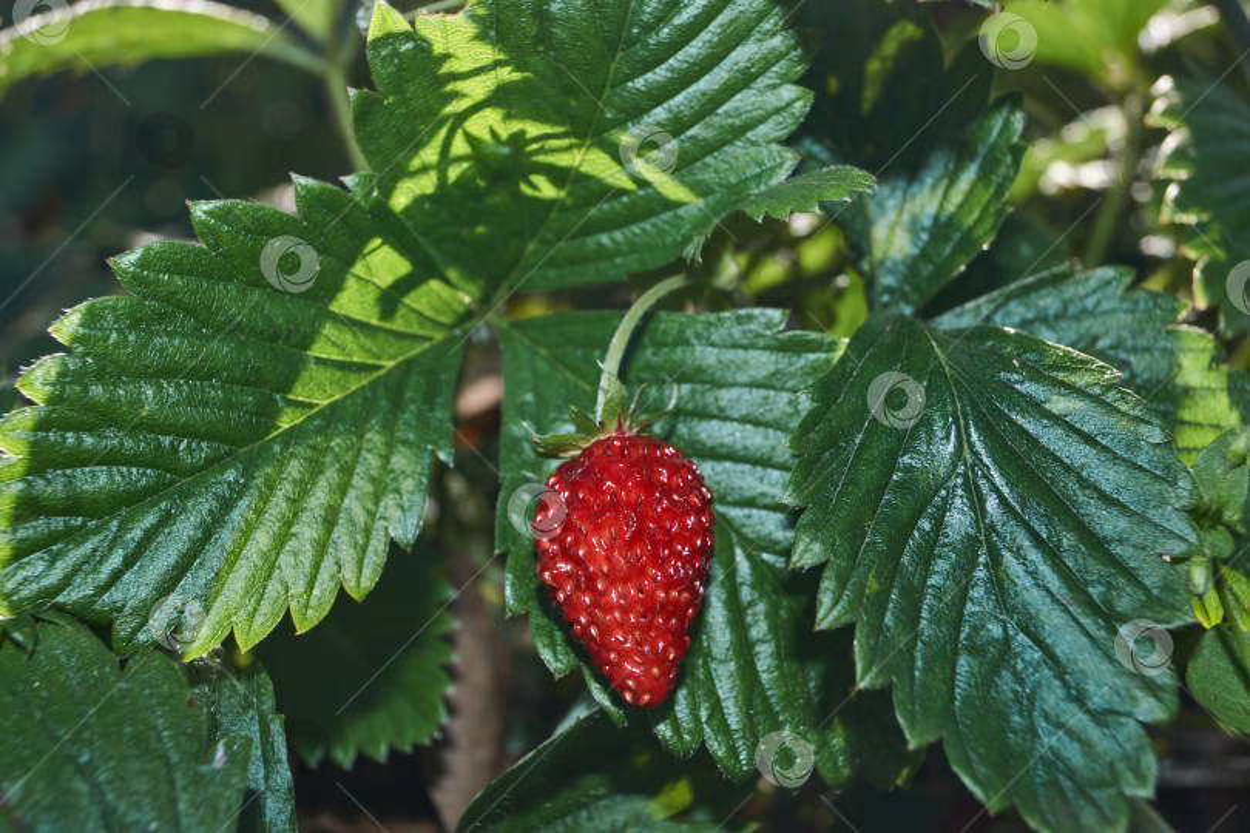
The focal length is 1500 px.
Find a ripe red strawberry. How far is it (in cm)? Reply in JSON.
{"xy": [627, 557], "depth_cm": 9.7}
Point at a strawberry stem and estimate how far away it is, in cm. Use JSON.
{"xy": [624, 340], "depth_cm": 10.6}
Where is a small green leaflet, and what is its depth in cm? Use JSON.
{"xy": [755, 532], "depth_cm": 10.8}
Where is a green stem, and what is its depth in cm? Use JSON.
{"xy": [1119, 182], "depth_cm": 14.5}
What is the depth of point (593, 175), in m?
0.11
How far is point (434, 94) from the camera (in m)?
0.11
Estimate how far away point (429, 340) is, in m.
0.12
